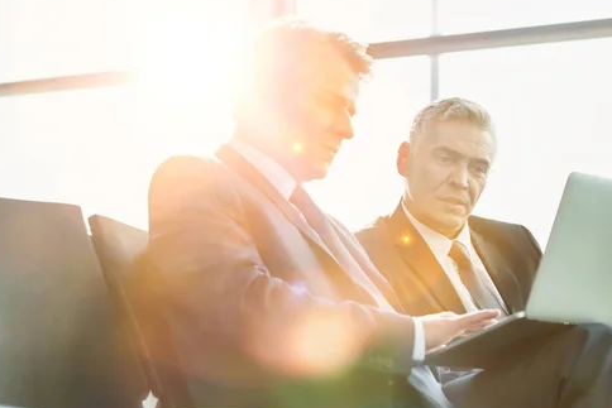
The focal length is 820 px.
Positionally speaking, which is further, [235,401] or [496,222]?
[496,222]

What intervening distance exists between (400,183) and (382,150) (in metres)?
0.20

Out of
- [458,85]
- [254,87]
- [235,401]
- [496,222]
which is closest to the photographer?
[235,401]

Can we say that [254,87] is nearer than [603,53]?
Yes

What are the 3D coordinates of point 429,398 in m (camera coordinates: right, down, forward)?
(0.22, 0.34, 1.43)

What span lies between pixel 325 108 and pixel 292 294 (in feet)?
1.63

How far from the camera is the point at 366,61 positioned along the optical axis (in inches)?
67.9

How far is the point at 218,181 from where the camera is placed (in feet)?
4.77

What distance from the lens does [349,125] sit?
1.71m

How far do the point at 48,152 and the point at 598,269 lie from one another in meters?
2.47

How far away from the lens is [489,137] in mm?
2266

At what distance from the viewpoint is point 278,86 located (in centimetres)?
169

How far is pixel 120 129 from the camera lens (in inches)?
124

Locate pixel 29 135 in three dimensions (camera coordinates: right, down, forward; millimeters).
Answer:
(-1124, -278, 3326)

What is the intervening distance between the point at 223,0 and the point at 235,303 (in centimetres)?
206

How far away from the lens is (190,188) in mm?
1422

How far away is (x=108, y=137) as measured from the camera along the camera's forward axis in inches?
125

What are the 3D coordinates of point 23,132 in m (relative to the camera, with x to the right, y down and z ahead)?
(-1.15, -0.29, 3.33)

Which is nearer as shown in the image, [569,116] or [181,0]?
[569,116]

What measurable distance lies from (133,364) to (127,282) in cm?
15

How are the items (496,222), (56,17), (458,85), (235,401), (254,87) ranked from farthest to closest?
(56,17), (458,85), (496,222), (254,87), (235,401)

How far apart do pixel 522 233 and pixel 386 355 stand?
3.35ft

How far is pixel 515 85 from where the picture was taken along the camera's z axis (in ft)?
8.62
